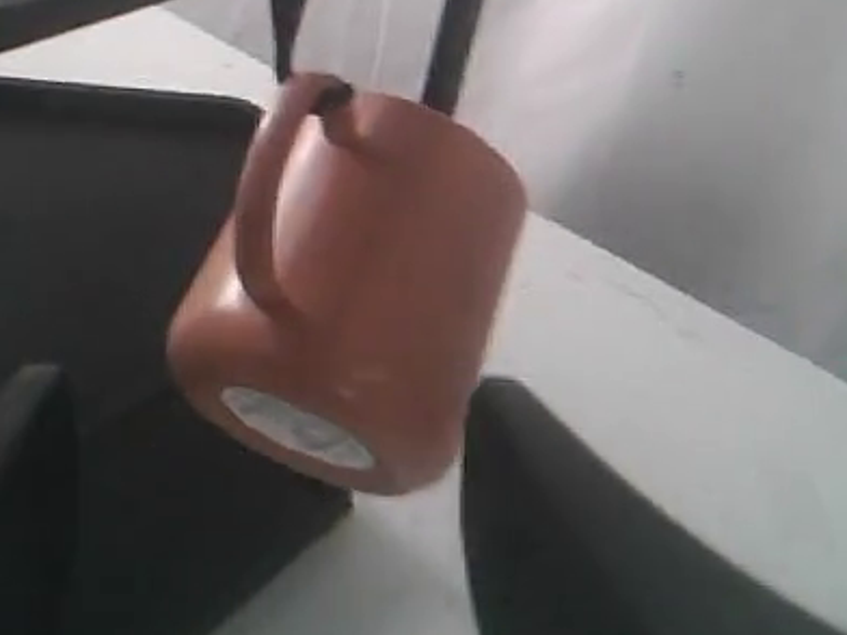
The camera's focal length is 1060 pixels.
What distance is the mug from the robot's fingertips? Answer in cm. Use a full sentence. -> The gap between the jaw tips and the mug is about 16.3 cm.
